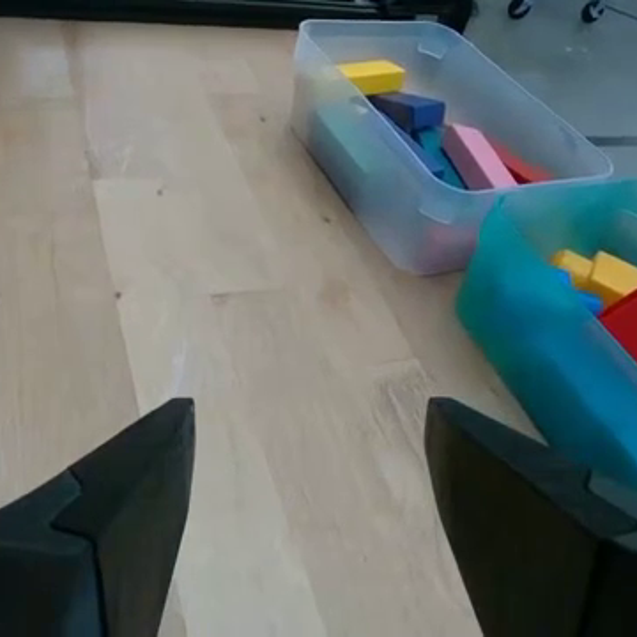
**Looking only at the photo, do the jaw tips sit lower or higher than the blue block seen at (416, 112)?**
lower

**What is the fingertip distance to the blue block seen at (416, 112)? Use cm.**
around 31.1 cm

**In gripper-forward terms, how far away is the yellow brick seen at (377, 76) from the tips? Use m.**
around 0.331 m

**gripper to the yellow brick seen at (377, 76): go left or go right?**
right

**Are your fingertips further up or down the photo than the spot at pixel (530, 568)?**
up

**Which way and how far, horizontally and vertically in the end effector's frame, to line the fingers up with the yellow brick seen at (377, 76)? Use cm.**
right: 7.1 cm, up: 7.4 cm

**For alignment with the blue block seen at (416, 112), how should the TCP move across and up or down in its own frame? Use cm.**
right: 9.1 cm, up: 5.2 cm

